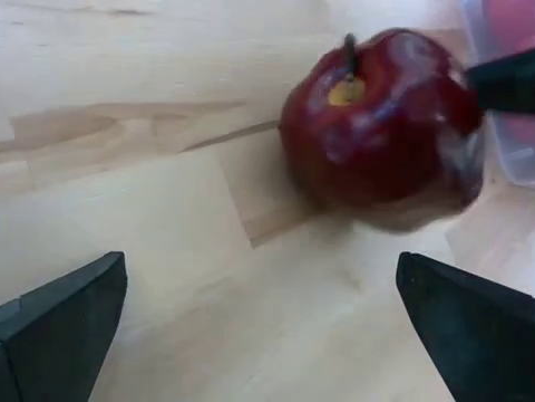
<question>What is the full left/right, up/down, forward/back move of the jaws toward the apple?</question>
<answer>Right 1.5in, up 1.7in and forward 0.9in</answer>
